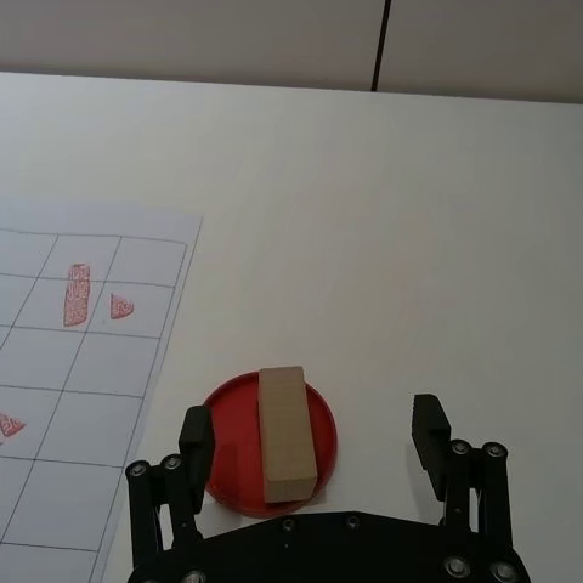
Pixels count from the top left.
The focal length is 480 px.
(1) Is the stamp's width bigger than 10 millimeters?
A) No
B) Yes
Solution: B
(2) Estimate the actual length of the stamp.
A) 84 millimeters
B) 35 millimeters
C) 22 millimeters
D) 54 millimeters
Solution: D
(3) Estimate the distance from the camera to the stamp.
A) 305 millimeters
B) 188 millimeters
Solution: B
